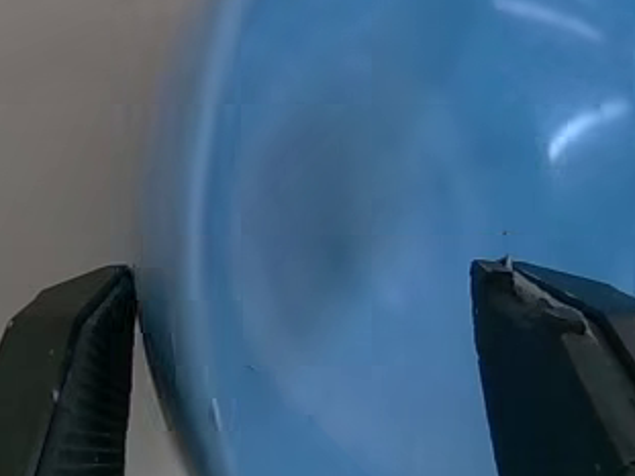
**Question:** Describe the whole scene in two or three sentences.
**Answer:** A smooth, shiny blue object with a curved edge fills most of the view, with bright reflections at the upper right. A plain greyish-beige surface shows on the left. Two dark gripper jaws reach in from the lower left and lower right, and the right one looks worn.

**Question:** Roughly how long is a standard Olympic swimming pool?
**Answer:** 50 metres

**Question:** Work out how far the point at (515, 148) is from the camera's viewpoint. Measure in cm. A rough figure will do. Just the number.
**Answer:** 16

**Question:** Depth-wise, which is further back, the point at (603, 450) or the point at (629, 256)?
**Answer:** point at (629, 256)

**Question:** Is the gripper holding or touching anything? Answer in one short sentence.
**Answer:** The jaws are open on either side of the rim of something smooth and blue, but I can't tell for sure whether they touch it.

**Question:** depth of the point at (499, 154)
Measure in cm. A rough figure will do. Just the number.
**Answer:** 16

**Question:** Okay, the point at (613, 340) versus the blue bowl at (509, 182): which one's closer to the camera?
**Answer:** point at (613, 340)

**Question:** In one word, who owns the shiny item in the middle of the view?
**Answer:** Unknown

